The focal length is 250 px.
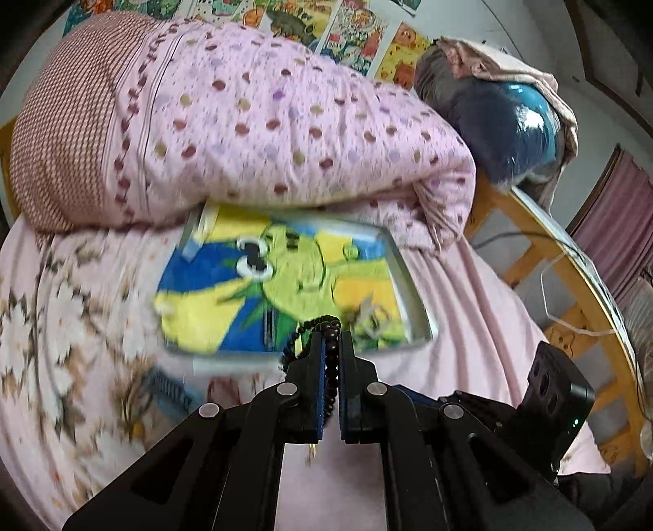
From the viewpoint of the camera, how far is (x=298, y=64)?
0.999ft

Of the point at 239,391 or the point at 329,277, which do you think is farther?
the point at 329,277

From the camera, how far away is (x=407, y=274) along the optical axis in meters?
0.413

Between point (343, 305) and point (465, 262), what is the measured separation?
359mm

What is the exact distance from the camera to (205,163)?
10.08 inches

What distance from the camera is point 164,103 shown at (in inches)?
8.28

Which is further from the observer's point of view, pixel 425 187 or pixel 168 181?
pixel 425 187

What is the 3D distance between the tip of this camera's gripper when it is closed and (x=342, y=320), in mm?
218

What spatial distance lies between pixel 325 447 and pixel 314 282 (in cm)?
23.0

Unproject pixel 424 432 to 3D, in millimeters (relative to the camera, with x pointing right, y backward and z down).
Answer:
(29, -61, 48)

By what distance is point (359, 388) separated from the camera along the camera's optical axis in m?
0.080

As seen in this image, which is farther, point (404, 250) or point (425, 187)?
point (404, 250)

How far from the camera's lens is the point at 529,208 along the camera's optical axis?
455 mm

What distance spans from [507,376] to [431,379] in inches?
6.86

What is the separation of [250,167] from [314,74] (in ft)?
0.691

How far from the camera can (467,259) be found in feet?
1.742

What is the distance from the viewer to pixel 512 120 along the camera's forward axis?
0.367m

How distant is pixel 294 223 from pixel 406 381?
0.311 metres

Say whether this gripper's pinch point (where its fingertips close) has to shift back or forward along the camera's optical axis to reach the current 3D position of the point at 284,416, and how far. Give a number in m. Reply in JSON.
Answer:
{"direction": "back", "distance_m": 0.061}

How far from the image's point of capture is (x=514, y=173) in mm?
417

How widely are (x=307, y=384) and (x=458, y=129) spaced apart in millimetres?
663

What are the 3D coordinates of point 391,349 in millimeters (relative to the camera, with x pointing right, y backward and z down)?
(84, -312, 97)

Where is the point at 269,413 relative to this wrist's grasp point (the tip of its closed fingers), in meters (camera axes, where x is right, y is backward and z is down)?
(-0.017, 0.065, 0.007)

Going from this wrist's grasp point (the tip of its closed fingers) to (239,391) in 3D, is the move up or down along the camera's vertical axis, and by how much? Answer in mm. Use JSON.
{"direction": "down", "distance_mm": 90}

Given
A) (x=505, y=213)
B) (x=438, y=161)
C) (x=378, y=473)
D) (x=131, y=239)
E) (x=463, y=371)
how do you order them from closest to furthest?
(x=378, y=473) < (x=131, y=239) < (x=463, y=371) < (x=438, y=161) < (x=505, y=213)

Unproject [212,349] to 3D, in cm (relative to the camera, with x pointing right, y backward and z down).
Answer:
(-13.0, -25.5, 8.3)

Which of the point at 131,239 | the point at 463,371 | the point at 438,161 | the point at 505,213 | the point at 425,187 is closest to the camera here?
the point at 131,239
